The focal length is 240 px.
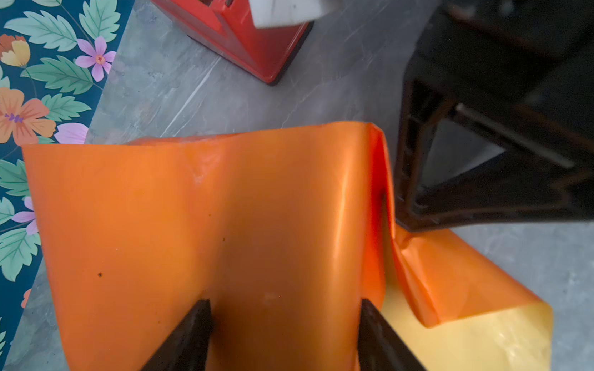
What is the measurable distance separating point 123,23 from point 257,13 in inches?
16.98

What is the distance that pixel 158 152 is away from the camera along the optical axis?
10.6 cm

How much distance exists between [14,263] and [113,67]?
32.9 centimetres

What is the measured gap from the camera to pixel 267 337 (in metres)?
0.083

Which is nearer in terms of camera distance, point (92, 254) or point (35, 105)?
point (92, 254)

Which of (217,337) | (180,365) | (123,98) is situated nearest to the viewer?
(180,365)

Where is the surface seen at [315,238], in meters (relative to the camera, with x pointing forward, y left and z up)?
(0.076, -0.005, -0.016)

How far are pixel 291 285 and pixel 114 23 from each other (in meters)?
0.489

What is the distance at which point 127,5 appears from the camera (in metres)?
0.368

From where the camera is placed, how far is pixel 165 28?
0.289 meters

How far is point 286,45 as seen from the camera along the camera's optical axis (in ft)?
0.589

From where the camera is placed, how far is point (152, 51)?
0.292 m

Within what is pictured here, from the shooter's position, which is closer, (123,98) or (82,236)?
(82,236)

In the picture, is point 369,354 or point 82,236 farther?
point 82,236

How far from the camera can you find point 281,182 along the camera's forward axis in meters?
0.082

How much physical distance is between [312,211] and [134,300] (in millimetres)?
95

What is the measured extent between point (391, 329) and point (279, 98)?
15.8cm

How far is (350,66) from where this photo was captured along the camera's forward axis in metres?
0.163

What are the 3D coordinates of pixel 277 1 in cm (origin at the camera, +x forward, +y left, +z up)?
(8.2, 0.7, 6.1)

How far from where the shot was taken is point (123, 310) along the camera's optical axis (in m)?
0.111

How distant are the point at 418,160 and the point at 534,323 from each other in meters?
0.086

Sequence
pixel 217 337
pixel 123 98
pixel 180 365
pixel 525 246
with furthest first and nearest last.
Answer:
pixel 123 98, pixel 525 246, pixel 217 337, pixel 180 365

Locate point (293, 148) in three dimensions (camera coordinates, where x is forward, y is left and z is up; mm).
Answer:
(81, 2, 12)
